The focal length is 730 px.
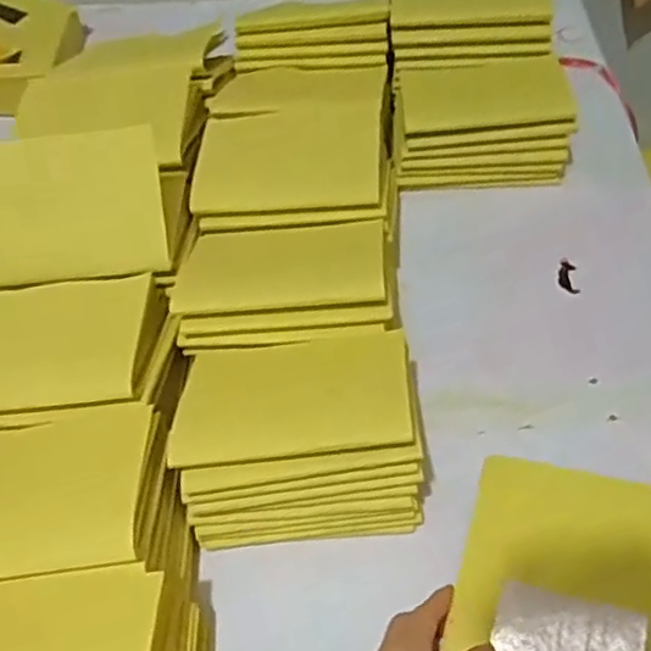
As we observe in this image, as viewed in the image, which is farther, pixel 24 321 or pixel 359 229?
pixel 359 229

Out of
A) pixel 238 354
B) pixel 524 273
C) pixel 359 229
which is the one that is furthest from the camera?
pixel 524 273

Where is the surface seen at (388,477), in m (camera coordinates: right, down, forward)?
(0.043, 0.104, 0.492)

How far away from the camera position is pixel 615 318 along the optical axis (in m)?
0.652

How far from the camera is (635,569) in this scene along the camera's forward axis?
43.6 centimetres

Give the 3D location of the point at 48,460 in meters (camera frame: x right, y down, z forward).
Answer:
(-0.183, 0.090, 0.489)

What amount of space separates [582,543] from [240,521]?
235mm

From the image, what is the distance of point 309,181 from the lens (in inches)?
25.95

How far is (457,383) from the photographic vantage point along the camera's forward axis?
2.046ft

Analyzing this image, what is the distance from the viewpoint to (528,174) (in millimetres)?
748

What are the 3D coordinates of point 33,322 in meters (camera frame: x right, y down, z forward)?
(-0.219, -0.001, 0.562)

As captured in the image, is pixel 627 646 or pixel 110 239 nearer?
pixel 627 646

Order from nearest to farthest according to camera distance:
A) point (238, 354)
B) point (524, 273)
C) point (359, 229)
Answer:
1. point (238, 354)
2. point (359, 229)
3. point (524, 273)

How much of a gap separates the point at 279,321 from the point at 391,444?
0.146 metres

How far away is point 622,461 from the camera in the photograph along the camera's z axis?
0.544 metres

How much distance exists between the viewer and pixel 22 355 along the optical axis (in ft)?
1.818

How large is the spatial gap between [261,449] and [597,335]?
0.331 meters

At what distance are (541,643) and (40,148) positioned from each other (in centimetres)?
51.5

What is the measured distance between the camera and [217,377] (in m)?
0.525

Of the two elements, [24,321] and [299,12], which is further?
[299,12]

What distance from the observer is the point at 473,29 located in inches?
31.54

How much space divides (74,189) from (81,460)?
0.223m
